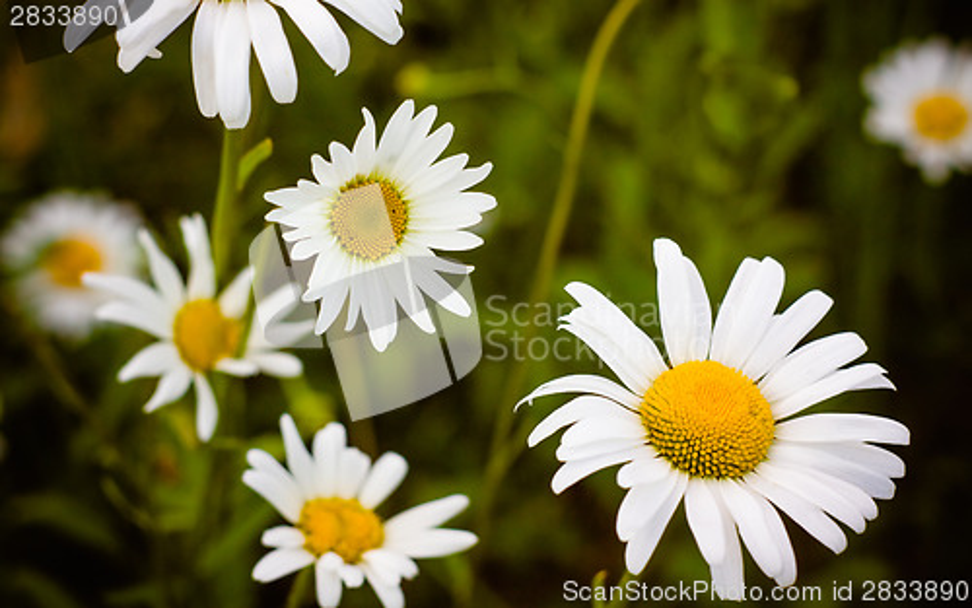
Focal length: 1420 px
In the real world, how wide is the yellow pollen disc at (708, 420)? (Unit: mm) 17
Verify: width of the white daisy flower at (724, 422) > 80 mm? no
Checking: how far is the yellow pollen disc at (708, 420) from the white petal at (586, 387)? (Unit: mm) 16
